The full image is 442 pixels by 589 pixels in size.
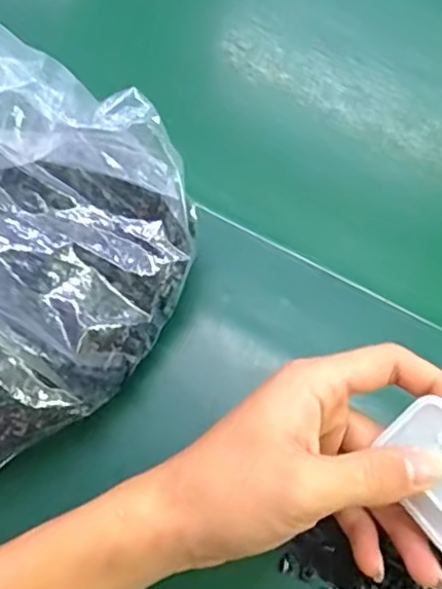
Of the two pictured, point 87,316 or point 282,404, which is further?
point 87,316

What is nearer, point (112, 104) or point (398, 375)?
point (398, 375)

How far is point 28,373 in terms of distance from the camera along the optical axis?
11.29 inches

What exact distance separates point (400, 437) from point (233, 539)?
0.259ft

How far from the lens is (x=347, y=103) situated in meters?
0.424

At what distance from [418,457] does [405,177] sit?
21.7 centimetres

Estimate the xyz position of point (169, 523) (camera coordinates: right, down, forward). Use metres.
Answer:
(-0.019, 0.086, 0.241)

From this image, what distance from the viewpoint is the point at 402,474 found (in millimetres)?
239

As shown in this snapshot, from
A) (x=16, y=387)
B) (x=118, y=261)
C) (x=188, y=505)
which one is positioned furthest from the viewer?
(x=118, y=261)

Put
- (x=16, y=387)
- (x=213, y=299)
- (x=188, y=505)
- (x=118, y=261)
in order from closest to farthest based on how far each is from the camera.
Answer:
(x=188, y=505) < (x=16, y=387) < (x=118, y=261) < (x=213, y=299)

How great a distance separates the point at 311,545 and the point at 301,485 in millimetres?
89

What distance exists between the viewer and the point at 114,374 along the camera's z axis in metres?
0.309

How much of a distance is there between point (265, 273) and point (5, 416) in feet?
0.503

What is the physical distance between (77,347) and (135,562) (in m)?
0.098

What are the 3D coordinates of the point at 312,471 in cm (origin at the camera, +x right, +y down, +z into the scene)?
(3.4, 6.4, 23.0)

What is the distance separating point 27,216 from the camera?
307 mm

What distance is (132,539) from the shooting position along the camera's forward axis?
0.243 meters

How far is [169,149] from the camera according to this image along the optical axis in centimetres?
31.2

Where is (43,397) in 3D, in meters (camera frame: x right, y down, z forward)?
(-0.079, 0.046, 0.288)

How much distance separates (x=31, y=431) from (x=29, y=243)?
0.086 m

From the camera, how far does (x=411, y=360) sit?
0.261 meters

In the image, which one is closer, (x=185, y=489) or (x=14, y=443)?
(x=185, y=489)

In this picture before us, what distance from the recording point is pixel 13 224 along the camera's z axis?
0.302 m
